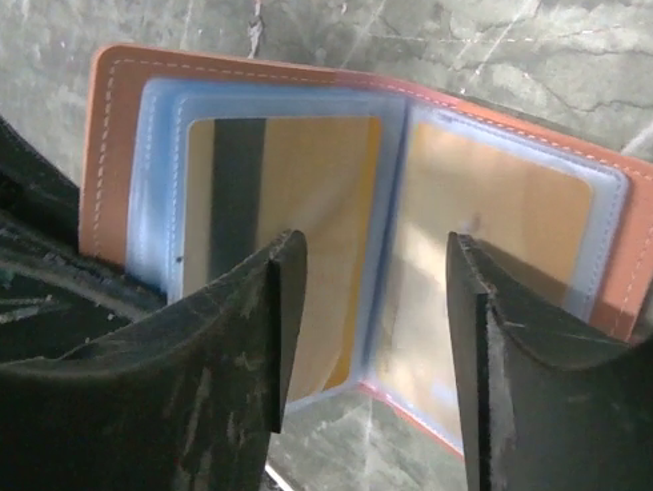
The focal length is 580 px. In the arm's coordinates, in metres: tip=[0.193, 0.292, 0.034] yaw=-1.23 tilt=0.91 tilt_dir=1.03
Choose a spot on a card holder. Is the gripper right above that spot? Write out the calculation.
Card holder: pixel (227, 138)
Spot straight below the gripper: (425, 227)
Offset right in the image ~ -0.018 m
Offset up in the image ~ 0.031 m
Image right, in the arm's axes = (cos(yaw), sin(yaw)) = (cos(-1.23), sin(-1.23)) = (0.334, -0.942)
Image up, in the arm's axes = (-sin(yaw), cos(yaw)) = (0.942, 0.334)
Move = offset right * image right + offset up * image up = -0.018 * (0.334, -0.942) + 0.031 * (0.942, 0.334) = (0.023, 0.027) m
New position = tip + move = (0.193, 0.292) + (0.023, 0.027) = (0.216, 0.319) m
Length of the move = sqrt(0.023**2 + 0.027**2) = 0.035 m
Lined up (within 0.02 m)? 0.035 >= 0.02, so no
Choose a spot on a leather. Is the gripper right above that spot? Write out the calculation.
Leather: pixel (129, 64)
Spot straight below the gripper: (425, 227)
Offset right in the image ~ -0.028 m
Offset up in the image ~ 0.047 m
Image right, in the arm's axes = (cos(yaw), sin(yaw)) = (cos(-1.23), sin(-1.23)) = (0.334, -0.942)
Image up, in the arm's axes = (-sin(yaw), cos(yaw)) = (0.942, 0.334)
Move = offset right * image right + offset up * image up = -0.028 * (0.334, -0.942) + 0.047 * (0.942, 0.334) = (0.035, 0.042) m
New position = tip + move = (0.193, 0.292) + (0.035, 0.042) = (0.228, 0.334) m
Length of the move = sqrt(0.035**2 + 0.042**2) = 0.055 m
Lined up (within 0.02 m)? 0.055 >= 0.02, so no
